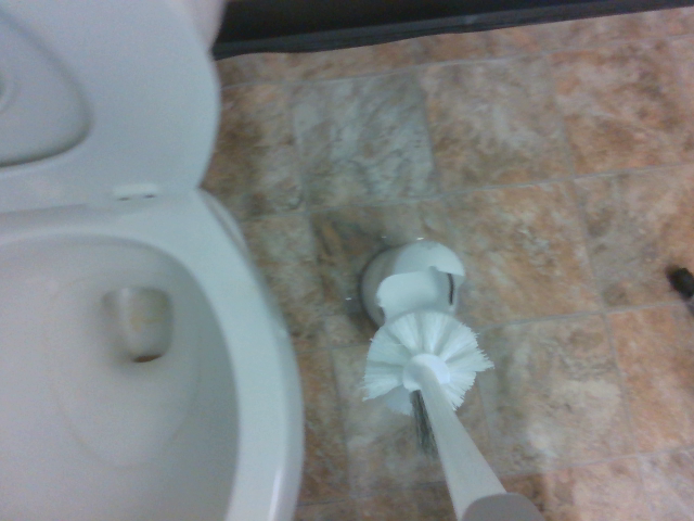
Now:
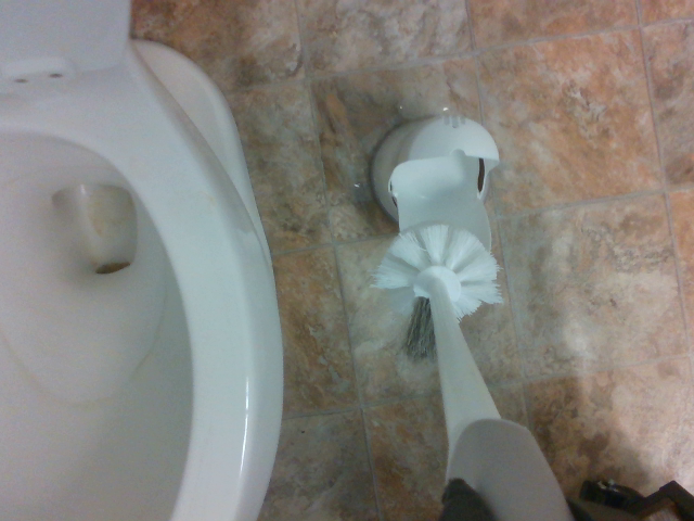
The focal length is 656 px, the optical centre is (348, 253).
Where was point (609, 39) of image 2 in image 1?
[548, 188]
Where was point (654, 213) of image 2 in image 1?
[595, 328]
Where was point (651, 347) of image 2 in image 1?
[602, 446]
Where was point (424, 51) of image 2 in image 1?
[401, 193]
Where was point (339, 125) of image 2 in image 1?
[333, 249]
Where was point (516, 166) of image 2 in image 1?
[480, 287]
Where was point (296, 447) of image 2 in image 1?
out of view
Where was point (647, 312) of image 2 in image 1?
[597, 414]
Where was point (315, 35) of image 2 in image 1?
[314, 178]
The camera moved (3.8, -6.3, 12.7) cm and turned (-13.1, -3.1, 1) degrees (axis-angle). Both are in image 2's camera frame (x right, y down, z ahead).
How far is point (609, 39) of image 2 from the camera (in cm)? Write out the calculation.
In image 1: (548, 188)
Lens distortion: small
With the camera's turn undone = (548, 188) rotated by (13.1, 3.1, -1) degrees = (597, 23)
Disparity in y = 23 - 39 = -16 px
Pixels from centre = 23 - 253 = -230 px
Depth = (focal length * move down - pixels from centre * move ahead) / disparity = (656 * (-6.3) - (-230) * 12.7) / (-16) = (-4132.8 - (-2921)) / (-16) = -1211.8 / (-16) = 75.7 cm
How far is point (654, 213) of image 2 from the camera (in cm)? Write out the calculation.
In image 1: (595, 328)
Lens distortion: small
With the camera's turn undone = (595, 328) rotated by (13.1, 3.1, -1) degrees = (637, 173)
Disparity in y = 173 - 213 = -40 px
Pixels from centre = 173 - 253 = -80 px
Depth = (focal length * move down - pixels from centre * move ahead) / disparity = (656 * (-6.3) - (-80) * 12.7) / (-40) = (-4132.8 - (-1016)) / (-40) = -3116.8 / (-40) = 77.9 cm
